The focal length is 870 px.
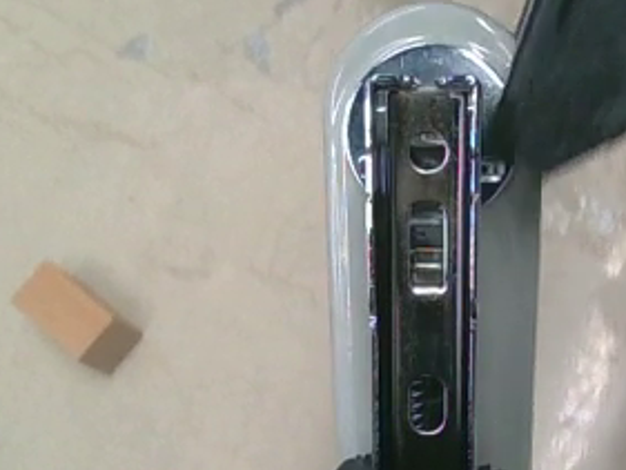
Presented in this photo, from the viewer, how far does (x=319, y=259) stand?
15.81 inches

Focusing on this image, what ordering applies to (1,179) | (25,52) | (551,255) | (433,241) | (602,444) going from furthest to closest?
(25,52), (1,179), (551,255), (602,444), (433,241)

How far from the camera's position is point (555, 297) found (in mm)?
355

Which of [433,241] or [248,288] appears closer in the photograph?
[433,241]

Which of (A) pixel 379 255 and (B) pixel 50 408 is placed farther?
(B) pixel 50 408

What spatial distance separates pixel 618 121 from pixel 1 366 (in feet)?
1.236

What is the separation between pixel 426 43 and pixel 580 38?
0.027 metres

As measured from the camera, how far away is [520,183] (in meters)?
0.137

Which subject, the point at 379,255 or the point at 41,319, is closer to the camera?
the point at 379,255

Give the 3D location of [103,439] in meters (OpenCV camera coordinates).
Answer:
(-0.092, 0.092, 0.401)

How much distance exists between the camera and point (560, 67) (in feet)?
0.397

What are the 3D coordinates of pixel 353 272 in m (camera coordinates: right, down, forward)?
(0.007, 0.006, 0.146)

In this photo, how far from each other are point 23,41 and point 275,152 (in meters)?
0.174

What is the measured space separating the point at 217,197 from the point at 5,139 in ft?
0.432

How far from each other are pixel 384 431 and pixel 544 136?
4.9 cm

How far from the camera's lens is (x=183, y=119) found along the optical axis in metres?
0.461

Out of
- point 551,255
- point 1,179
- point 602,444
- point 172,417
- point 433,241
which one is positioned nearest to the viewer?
point 433,241

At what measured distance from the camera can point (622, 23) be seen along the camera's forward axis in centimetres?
11.8

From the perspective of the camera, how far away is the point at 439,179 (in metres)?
0.128

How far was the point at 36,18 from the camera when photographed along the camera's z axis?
525mm

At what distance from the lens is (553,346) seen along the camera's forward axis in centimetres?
34.7

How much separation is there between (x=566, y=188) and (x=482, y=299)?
25.0 centimetres

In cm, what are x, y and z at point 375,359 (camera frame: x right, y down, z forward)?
(0.9, 1.9, 13.0)
